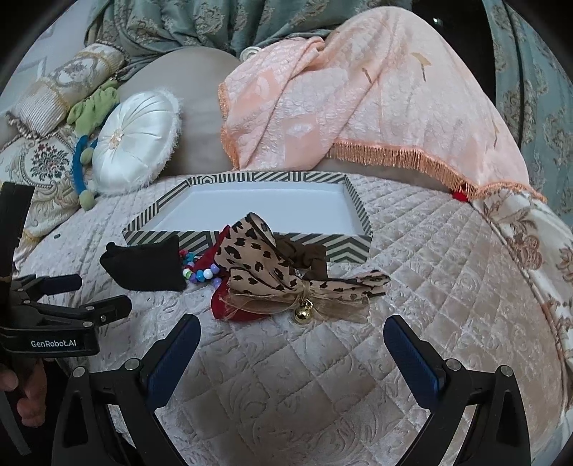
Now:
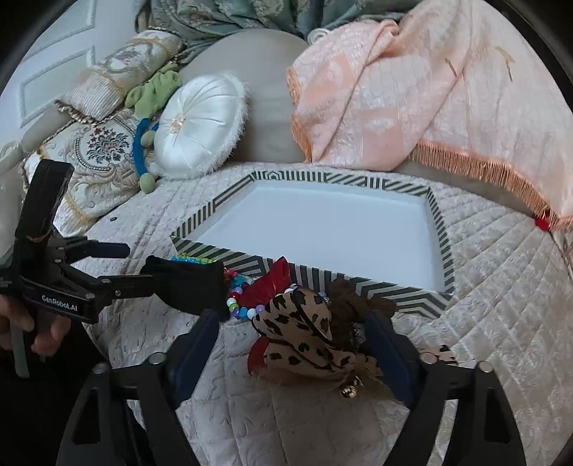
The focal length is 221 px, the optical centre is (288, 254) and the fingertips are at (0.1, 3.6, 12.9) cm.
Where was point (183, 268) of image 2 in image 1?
[141, 248]
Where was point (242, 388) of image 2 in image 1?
[210, 337]
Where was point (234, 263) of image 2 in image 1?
[185, 243]
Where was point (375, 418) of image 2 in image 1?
[334, 336]
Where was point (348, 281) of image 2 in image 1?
[284, 236]
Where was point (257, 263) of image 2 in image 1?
[205, 238]
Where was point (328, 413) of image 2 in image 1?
[291, 339]
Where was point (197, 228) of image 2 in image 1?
[146, 225]
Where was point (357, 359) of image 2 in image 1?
[303, 283]
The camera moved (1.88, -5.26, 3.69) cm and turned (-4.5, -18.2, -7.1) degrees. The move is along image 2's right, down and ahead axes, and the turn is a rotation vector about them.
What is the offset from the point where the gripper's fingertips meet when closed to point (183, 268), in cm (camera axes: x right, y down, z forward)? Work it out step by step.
Same point in image 1: (141, 248)
Lens distortion: too large to triangulate
Depth by eye ~ 19.3 cm
Right of the camera ~ -9.9 cm
Down from the camera ~ 1.3 cm
Offset = (right, down, depth) - fingertips = (-9.9, 1.3, 19.3) - (0.1, 3.6, 12.9) = (-10.0, -2.3, 6.4) cm
Would closing now pinch that exact spot? no
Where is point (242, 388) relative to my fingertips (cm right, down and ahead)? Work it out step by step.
Same point in image 1: (210, 337)
Lens distortion: too large to triangulate
Depth by eye ~ 14.3 cm
Right of the camera ~ -3.5 cm
Down from the camera ~ 10.1 cm
Offset = (right, down, depth) - fingertips = (-3.5, 10.1, 14.3) - (0.1, 3.6, 12.9) = (-3.6, 6.5, 1.4) cm
Would closing now pinch that exact spot? no
